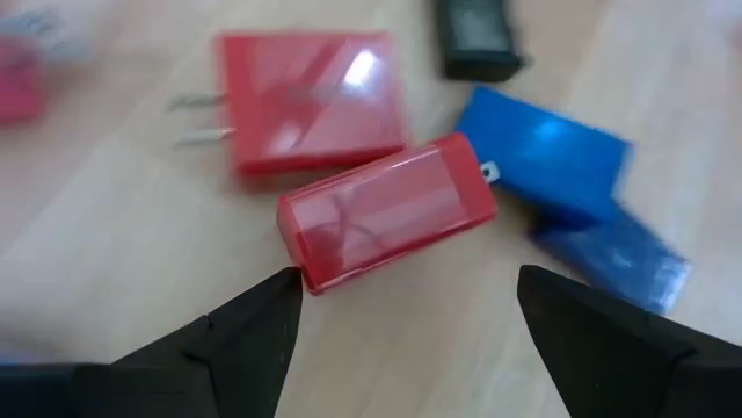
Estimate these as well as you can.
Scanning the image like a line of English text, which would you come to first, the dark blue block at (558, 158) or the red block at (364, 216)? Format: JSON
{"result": "the red block"}
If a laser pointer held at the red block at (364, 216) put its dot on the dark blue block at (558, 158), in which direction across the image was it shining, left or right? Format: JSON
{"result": "right"}
